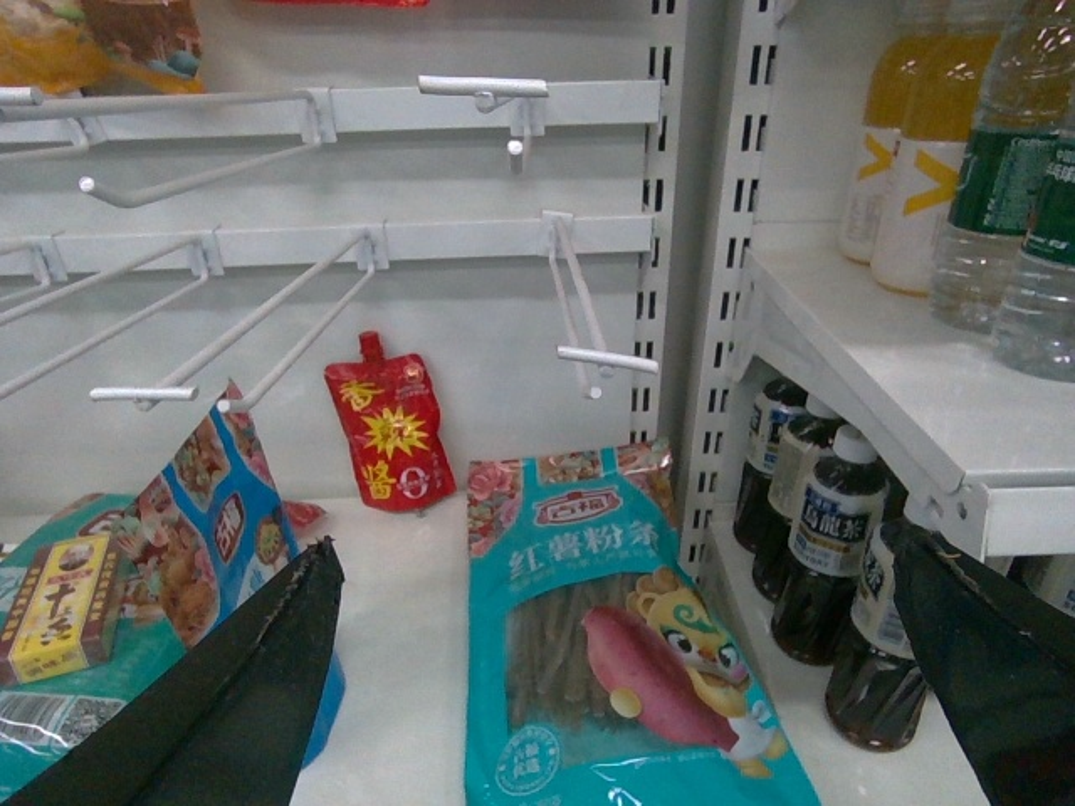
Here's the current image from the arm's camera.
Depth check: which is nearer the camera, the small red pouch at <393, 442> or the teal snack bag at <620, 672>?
the teal snack bag
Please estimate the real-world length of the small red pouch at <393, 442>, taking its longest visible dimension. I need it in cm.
17.8 cm
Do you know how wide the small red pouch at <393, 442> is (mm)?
90 mm
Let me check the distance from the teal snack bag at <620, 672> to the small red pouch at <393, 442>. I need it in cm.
31.1 cm
